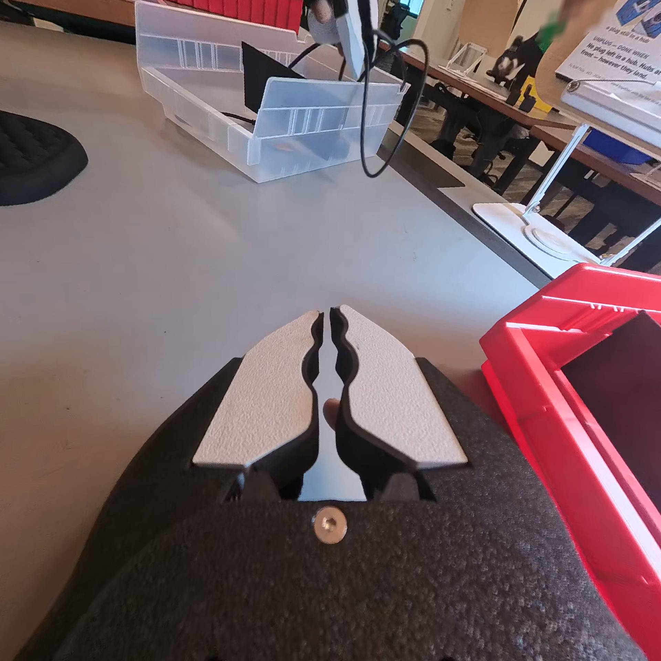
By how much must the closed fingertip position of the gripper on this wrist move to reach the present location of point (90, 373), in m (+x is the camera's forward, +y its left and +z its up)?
(0.014, 0.136, -0.033)

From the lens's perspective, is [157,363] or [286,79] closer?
[157,363]

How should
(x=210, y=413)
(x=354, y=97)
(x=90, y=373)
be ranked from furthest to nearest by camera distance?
1. (x=354, y=97)
2. (x=90, y=373)
3. (x=210, y=413)

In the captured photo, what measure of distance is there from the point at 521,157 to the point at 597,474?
208.9 cm

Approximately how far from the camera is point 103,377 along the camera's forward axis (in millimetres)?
159

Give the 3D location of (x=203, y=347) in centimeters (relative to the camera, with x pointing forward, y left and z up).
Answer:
(18.6, 8.5, -1.1)

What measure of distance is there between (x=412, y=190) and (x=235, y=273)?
13.31 inches

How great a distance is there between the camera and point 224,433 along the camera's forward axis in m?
0.070

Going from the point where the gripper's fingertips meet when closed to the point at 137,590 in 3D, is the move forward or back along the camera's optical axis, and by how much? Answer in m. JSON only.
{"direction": "back", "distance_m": 0.102}

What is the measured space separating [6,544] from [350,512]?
15.6 centimetres

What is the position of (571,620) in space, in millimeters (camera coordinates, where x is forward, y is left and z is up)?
(40, -34, -41)

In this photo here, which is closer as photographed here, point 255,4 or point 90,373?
point 90,373

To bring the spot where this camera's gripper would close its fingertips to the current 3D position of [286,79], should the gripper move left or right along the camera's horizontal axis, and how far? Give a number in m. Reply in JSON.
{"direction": "left", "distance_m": 0.041}

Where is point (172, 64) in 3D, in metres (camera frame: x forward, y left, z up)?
(0.351, 0.200, 0.337)

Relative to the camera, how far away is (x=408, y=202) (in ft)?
1.333

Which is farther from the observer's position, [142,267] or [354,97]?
[354,97]

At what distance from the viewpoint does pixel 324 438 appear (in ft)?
0.554

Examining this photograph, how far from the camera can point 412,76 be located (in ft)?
5.836

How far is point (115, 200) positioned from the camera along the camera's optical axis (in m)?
0.252

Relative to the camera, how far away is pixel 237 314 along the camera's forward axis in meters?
0.209

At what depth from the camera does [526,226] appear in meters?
0.443

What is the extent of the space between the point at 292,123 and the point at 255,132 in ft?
0.160

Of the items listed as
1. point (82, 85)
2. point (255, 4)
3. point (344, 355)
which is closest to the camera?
point (344, 355)

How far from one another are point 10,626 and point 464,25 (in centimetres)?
254.5

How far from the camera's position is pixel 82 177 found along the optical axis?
0.848 ft

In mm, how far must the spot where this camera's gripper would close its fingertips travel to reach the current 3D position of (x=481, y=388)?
157
